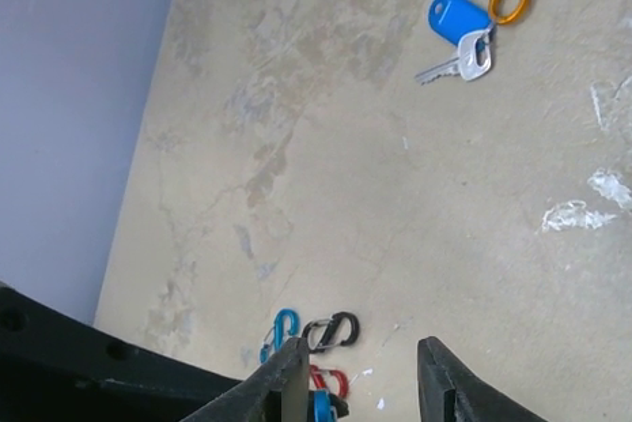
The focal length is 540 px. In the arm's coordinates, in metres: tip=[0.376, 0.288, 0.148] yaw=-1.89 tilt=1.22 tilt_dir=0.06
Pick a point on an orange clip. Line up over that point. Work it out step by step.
Orange clip: pixel (513, 17)
Going straight down, the gripper lands at: (572, 358)
Gap right in the image ≈ -0.010 m
Gap up in the image ≈ 0.170 m
Image right, in the arm's axes = (cos(yaw), sin(yaw)) = (cos(-1.89), sin(-1.89)) = (-0.314, -0.949)
Image up, in the arm's axes = (-sin(yaw), cos(yaw)) = (0.949, -0.314)
Move = gap right × image right + gap up × image up = -0.010 × (-0.314, -0.949) + 0.170 × (0.949, -0.314) = (0.164, -0.044) m
Goal = tip + move = (0.376, 0.288) + (0.164, -0.044) = (0.540, 0.244) m
Distance to move = √(0.164² + (-0.044)²) = 0.170 m
Lined up to begin with (within 0.02 m)? 0.170 ≥ 0.02, so no
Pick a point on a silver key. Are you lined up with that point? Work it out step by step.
Silver key: pixel (464, 64)
Going straight down, the gripper lands at: (572, 358)
Gap right in the image ≈ -0.043 m
Gap up in the image ≈ 0.161 m
Image right, in the arm's axes = (cos(yaw), sin(yaw)) = (cos(-1.89), sin(-1.89)) = (-0.314, -0.949)
Image up, in the arm's axes = (-sin(yaw), cos(yaw)) = (0.949, -0.314)
Move = gap right × image right + gap up × image up = -0.043 × (-0.314, -0.949) + 0.161 × (0.949, -0.314) = (0.166, -0.010) m
Goal = tip + move = (0.376, 0.288) + (0.166, -0.010) = (0.542, 0.278) m
Distance to move = √(0.166² + (-0.010)²) = 0.166 m
Lined up (within 0.02 m)? 0.166 ≥ 0.02, so no
